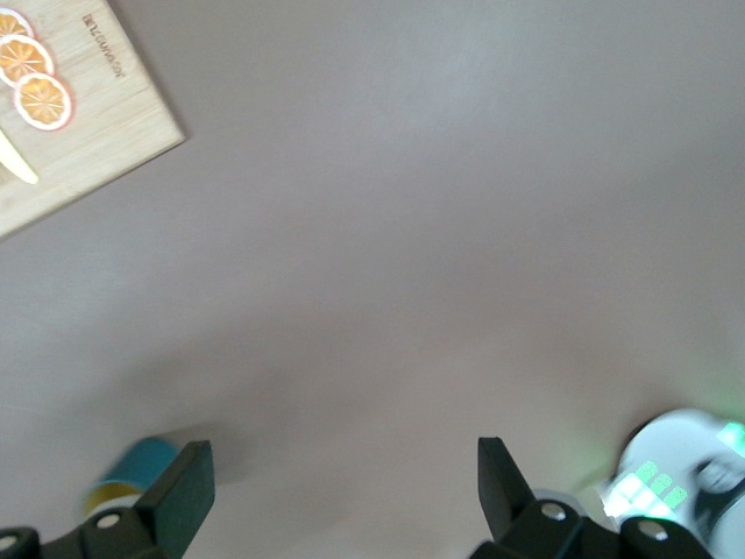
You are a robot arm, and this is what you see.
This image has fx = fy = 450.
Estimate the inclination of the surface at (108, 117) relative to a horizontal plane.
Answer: 1°
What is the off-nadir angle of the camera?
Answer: 10°
